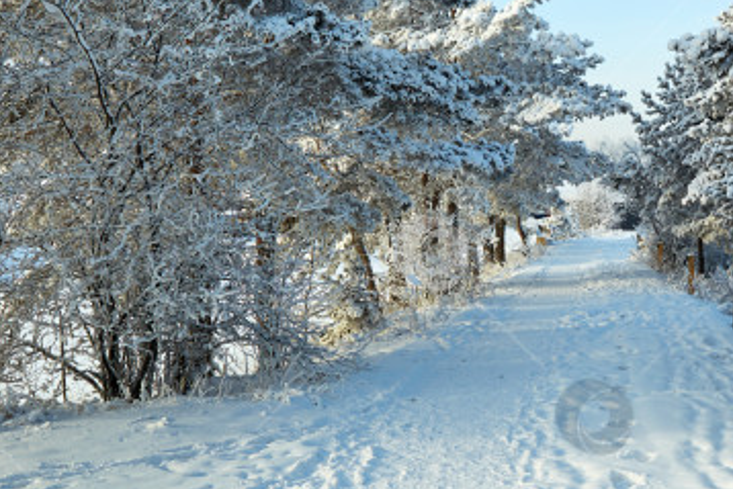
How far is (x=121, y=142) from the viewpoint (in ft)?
27.0

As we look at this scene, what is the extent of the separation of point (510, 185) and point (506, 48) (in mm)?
7206

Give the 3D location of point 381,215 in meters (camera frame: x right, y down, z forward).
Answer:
(0.37, -0.60, 15.46)

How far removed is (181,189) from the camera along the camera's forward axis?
9.41m

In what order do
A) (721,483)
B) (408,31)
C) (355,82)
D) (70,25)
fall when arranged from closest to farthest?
(721,483), (70,25), (355,82), (408,31)

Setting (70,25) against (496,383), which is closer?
(70,25)

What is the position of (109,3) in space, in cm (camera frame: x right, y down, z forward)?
(-277, -273, 909)

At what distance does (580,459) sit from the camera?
256 inches

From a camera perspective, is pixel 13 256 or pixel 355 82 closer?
pixel 13 256

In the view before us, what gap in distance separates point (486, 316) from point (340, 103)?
263 inches

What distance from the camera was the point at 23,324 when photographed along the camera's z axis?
849 cm

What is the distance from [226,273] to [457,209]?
56.8ft

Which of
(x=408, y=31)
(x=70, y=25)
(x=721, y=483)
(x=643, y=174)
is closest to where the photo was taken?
(x=721, y=483)

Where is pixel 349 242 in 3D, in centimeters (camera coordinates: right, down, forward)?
(-26, -11, 1693)

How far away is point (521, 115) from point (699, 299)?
833 cm

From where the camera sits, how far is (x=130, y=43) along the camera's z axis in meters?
8.57

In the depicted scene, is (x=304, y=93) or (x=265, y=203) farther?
(x=304, y=93)

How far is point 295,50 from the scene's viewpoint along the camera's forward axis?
39.0ft

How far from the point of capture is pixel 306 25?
424 inches

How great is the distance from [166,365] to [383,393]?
243cm

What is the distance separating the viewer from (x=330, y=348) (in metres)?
11.4

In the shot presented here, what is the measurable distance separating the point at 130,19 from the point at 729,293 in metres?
16.2

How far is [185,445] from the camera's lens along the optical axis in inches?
283
